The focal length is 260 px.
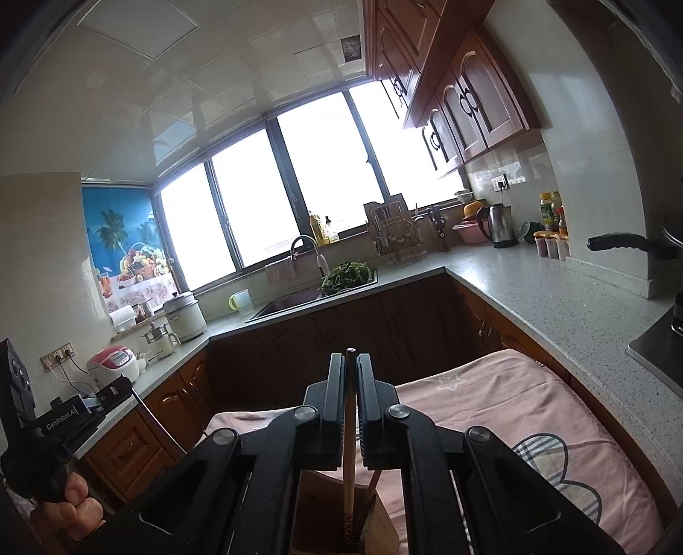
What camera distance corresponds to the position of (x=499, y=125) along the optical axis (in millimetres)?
679

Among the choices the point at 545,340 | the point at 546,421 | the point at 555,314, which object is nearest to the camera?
the point at 546,421

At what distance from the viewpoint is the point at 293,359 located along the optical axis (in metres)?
1.438

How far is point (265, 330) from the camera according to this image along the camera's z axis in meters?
1.410

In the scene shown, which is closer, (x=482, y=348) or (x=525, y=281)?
(x=525, y=281)

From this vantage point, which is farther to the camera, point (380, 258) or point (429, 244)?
point (380, 258)

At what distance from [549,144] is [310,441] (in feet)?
3.005

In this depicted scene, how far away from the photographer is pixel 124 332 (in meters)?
1.279

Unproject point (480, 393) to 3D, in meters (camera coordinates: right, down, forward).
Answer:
(0.254, 0.192, 0.430)

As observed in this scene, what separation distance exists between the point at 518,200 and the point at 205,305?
2.441 metres

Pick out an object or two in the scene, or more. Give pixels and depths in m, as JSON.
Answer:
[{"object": "bamboo chopstick", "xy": [349, 470], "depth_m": 0.103}]

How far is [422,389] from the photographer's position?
51.7 centimetres

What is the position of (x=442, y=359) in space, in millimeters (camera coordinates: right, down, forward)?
(523, 364, 1340)

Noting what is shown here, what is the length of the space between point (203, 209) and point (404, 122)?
5.960 ft

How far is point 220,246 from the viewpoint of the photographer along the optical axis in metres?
2.115

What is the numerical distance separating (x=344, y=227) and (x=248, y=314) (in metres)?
0.952

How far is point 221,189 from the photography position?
200.2 cm

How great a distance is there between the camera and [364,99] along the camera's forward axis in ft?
5.624
